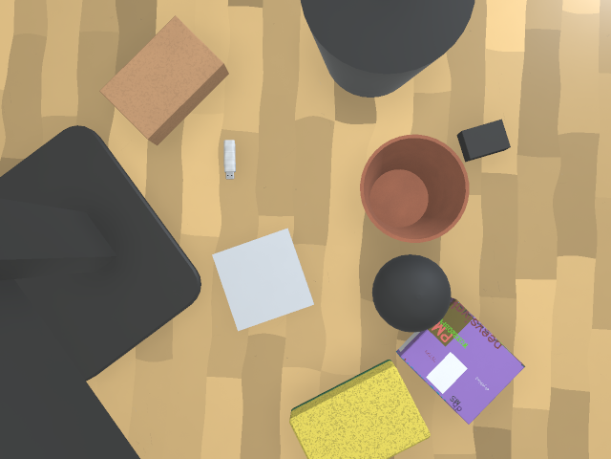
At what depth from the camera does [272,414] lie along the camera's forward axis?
0.49 m

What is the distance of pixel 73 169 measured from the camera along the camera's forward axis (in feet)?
1.62

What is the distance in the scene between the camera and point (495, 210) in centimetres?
49.0

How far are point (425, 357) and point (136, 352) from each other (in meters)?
0.29

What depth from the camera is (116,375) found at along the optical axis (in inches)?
19.41

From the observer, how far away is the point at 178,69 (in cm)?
47.4

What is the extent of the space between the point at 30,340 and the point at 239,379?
0.703 feet

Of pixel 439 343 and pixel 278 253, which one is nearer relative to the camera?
pixel 439 343

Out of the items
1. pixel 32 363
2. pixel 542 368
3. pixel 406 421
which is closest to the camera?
pixel 32 363

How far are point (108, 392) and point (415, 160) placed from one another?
381 mm

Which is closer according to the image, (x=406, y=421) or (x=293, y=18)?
(x=406, y=421)

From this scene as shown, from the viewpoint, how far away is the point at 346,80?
1.458ft

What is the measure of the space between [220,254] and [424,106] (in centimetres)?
25.5

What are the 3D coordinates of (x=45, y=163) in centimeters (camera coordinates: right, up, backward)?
(-26.3, 6.6, -49.4)

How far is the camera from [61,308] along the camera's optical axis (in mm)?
487

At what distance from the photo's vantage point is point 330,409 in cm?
45.3

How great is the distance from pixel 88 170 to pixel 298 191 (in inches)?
8.37

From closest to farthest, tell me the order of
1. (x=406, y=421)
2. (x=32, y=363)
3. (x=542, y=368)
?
1. (x=32, y=363)
2. (x=406, y=421)
3. (x=542, y=368)

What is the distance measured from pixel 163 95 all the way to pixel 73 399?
284 millimetres

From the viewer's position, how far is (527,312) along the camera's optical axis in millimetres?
485

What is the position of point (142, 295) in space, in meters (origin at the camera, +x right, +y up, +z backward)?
(-0.162, -0.065, -0.486)

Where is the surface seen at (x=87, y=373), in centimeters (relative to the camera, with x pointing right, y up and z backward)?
(-21.6, -14.2, -48.4)
